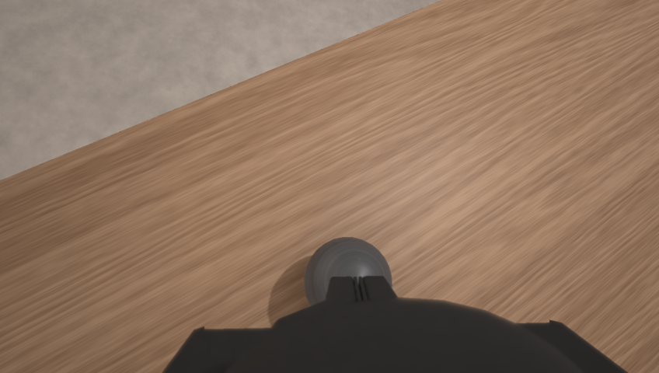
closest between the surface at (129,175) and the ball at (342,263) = The ball at (342,263)
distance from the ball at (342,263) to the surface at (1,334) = 20.9 cm
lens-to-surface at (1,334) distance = 20.7 cm
